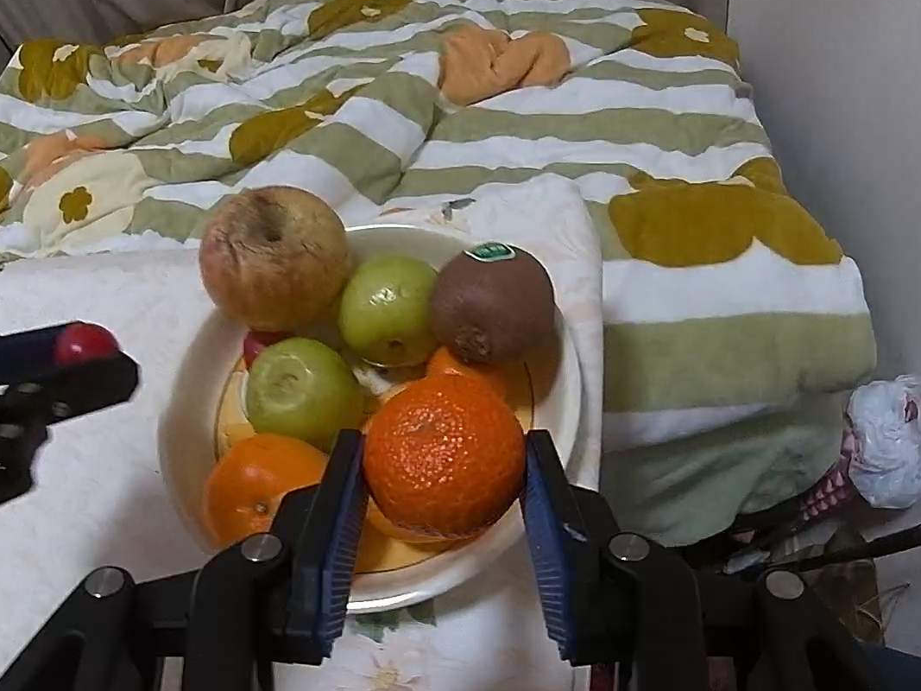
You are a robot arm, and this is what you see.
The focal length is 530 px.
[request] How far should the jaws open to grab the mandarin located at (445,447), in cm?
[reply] 3.3
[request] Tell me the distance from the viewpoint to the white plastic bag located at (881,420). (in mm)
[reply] 446
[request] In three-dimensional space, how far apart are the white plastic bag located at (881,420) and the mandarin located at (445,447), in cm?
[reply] 62.3
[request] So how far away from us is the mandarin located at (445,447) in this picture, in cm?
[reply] 10.2
